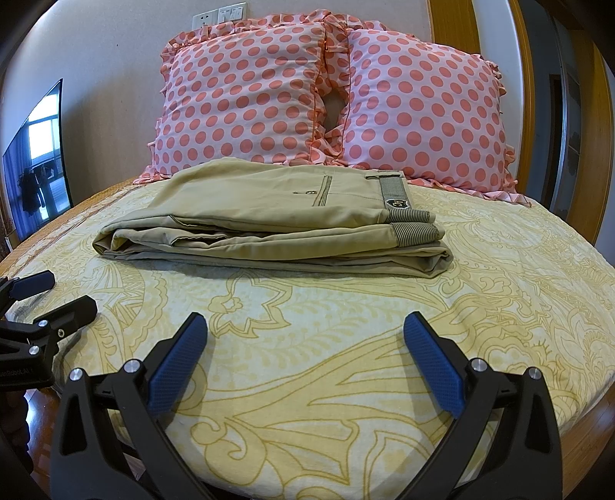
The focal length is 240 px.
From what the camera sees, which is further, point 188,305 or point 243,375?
point 188,305

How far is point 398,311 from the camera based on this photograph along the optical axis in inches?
4.76

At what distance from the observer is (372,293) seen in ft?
0.442

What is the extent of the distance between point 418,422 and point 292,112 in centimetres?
51.1

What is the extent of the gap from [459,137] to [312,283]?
1.407 feet

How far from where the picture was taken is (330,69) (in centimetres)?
43.4

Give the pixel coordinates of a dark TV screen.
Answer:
(39,154)

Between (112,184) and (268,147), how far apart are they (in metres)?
0.716

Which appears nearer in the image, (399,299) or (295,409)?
(295,409)

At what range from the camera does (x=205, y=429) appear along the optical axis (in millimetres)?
64

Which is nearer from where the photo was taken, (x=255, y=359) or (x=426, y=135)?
(x=255, y=359)

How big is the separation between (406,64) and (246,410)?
0.558 meters

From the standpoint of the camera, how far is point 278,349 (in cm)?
10.2

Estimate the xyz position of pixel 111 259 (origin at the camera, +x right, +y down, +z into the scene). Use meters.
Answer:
(-0.178, 0.007, 0.160)

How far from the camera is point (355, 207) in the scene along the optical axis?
0.161 m

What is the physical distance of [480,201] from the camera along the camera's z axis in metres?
0.336

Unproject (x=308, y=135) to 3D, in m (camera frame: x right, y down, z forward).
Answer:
(0.002, -0.239, 0.444)

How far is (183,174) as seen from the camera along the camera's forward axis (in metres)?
0.291
